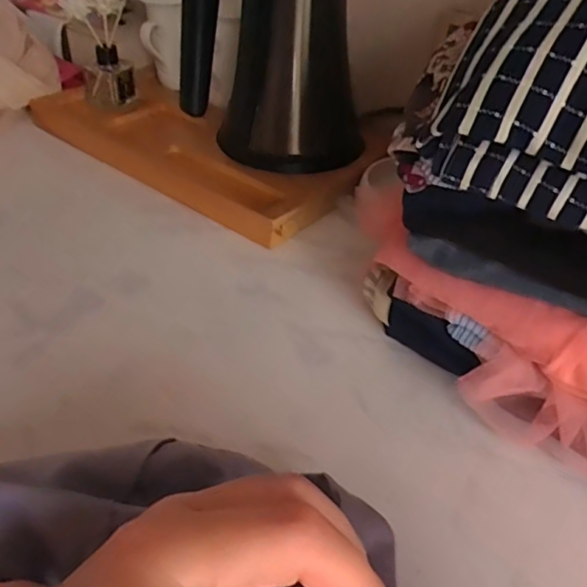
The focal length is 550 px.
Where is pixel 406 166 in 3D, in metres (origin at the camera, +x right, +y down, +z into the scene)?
(0.055, -0.062, 0.271)

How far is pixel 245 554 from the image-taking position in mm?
138

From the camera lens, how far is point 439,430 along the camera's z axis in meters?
0.353

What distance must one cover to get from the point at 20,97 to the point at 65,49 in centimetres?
15.4

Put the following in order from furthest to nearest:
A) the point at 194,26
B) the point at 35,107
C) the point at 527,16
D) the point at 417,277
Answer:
1. the point at 35,107
2. the point at 194,26
3. the point at 417,277
4. the point at 527,16

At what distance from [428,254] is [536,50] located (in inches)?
5.22

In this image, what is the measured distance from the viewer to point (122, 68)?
2.089 feet

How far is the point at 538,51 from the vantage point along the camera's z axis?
0.676 feet

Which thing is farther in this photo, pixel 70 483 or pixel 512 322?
pixel 512 322

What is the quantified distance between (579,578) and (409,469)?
0.099 meters

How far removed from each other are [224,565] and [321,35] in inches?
19.04

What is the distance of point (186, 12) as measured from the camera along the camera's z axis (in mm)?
445

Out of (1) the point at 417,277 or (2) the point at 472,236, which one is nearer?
(2) the point at 472,236

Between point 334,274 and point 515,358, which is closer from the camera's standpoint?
point 515,358

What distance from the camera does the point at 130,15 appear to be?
712 millimetres

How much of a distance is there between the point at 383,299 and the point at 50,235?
33.8 centimetres

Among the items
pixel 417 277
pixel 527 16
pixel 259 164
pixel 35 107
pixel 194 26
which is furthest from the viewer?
pixel 35 107

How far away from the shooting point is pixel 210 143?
1.924 feet

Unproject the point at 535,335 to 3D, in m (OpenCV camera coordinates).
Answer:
(0.128, 0.023, 0.293)

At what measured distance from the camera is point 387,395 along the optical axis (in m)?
0.374

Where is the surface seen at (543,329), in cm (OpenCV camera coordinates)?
(13.0, 1.9, 28.9)

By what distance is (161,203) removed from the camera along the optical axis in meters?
0.513

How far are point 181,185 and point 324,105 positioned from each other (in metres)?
0.199
